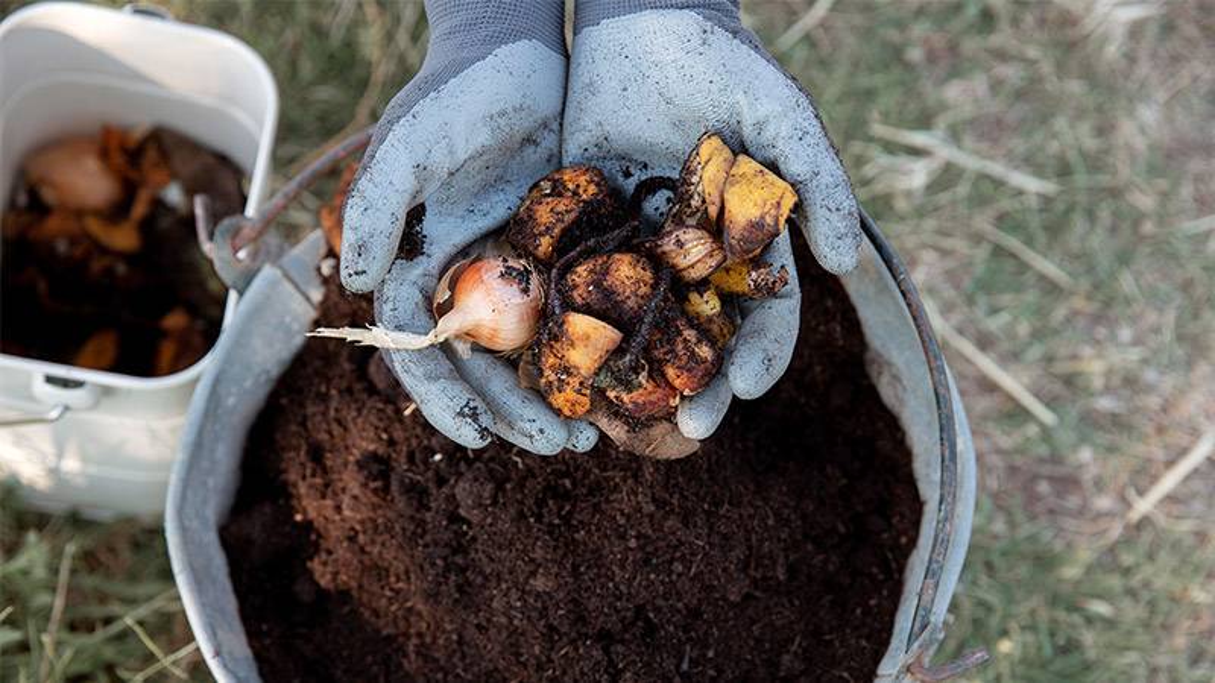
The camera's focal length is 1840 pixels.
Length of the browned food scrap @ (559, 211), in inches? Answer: It's 1.8 inches long.
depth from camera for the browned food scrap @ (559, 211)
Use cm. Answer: I'd say 71.9 centimeters.
